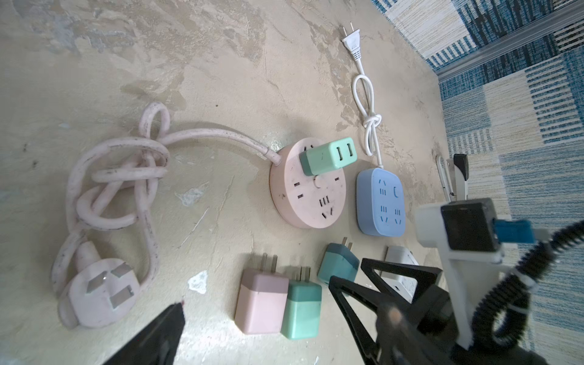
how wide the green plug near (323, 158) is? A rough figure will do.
25 mm
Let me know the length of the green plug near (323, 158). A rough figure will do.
57 mm
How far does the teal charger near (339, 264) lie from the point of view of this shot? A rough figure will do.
243 mm
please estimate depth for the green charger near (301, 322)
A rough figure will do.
200 mm
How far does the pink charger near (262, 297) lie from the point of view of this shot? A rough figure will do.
181 mm
